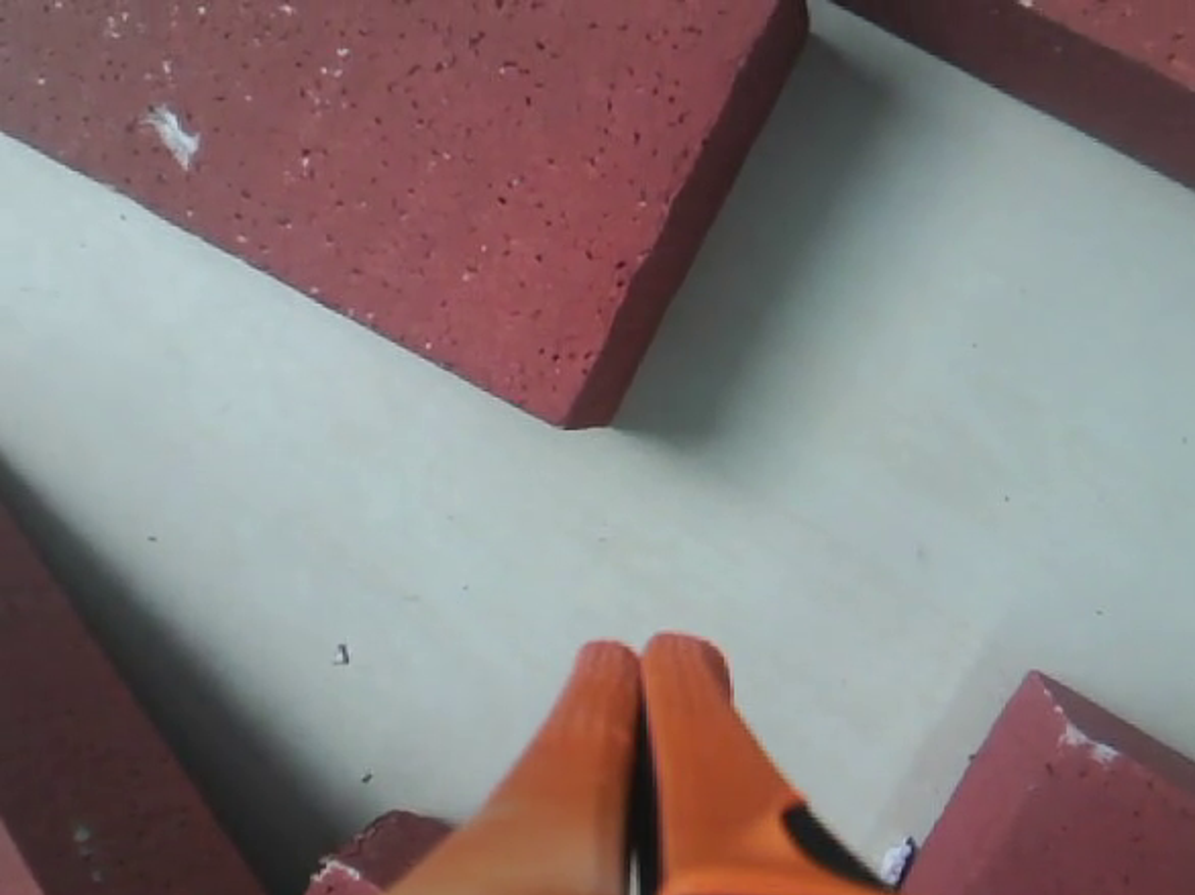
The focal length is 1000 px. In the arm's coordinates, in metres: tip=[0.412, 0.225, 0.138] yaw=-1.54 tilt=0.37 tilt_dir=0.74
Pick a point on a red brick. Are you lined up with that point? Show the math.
Red brick: pixel (1185, 82)
Going straight down, the gripper lands at: (780, 525)
Gap right in the picture: about 0.082 m
Gap up in the picture: about 0.100 m
Picture right, in the arm's axes = (cos(yaw), sin(yaw)) = (cos(-1.54), sin(-1.54)) = (0.031, -1.000)
Picture up, in the arm's axes = (-sin(yaw), cos(yaw)) = (1.000, 0.031)
Move = gap right * picture right + gap up * picture up = 0.082 * (0.031, -1.000) + 0.100 * (1.000, 0.031) = (0.103, -0.079) m
Goal = tip + move = (0.412, 0.225) + (0.103, -0.079) = (0.515, 0.146) m
Length of the move = sqrt(0.103^2 + (-0.079)^2) = 0.130 m
Lined up (within 0.02 m)? 0.130 >= 0.02, so no
